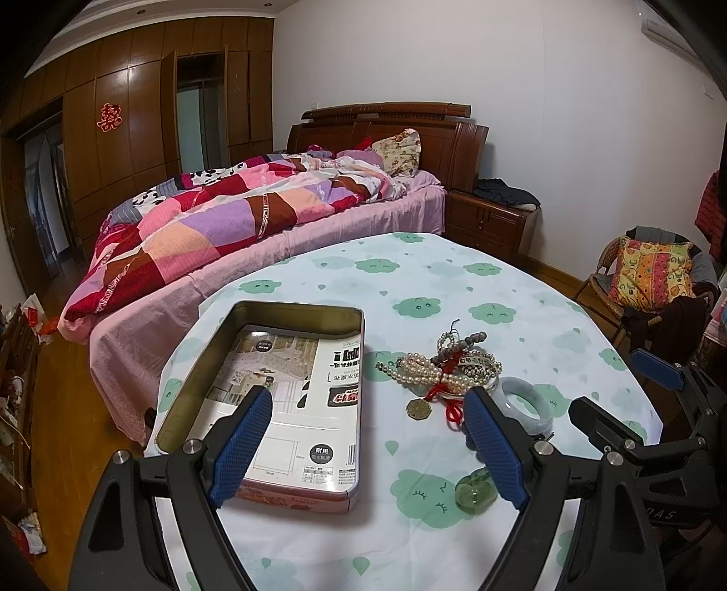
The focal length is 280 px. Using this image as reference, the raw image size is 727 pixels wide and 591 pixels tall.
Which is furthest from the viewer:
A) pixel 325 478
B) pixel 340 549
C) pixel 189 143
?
pixel 189 143

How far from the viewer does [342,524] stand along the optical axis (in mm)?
157

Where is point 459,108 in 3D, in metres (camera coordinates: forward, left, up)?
(1.419, -0.616, 1.366)

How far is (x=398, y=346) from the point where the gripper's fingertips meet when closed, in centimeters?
18.9

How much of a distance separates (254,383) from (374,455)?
13.5 cm

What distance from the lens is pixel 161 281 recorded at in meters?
0.664

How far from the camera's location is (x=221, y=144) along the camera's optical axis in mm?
2512

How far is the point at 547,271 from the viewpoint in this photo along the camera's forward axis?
1.650 m

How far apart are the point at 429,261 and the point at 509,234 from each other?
1.225 meters

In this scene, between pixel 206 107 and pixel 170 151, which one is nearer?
pixel 170 151

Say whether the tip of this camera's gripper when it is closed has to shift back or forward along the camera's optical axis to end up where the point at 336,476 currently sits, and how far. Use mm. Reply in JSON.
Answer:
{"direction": "forward", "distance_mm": 57}

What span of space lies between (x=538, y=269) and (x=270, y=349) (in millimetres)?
1945

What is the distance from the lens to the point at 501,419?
0.085 m

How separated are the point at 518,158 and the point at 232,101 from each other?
302.2 cm

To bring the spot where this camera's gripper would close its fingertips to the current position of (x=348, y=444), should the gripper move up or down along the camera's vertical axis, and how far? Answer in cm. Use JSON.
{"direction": "down", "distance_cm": 7.3}

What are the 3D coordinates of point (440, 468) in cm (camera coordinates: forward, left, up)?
(19.7, -6.0, -12.5)

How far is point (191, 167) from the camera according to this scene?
288.0 centimetres

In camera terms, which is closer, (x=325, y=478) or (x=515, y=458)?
(x=515, y=458)

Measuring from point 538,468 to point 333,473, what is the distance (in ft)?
0.551

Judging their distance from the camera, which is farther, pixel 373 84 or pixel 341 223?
pixel 373 84

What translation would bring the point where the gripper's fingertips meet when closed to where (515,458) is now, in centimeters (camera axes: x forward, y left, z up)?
(-6.4, -4.4, -0.8)

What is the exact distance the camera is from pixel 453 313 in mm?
362

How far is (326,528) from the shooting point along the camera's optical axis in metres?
0.153

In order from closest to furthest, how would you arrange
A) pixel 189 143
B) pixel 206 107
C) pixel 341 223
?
pixel 341 223 < pixel 206 107 < pixel 189 143

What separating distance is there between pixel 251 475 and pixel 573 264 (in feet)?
6.734

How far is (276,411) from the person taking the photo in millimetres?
233

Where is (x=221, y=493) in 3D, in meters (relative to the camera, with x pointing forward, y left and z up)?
(0.060, 0.042, -0.052)
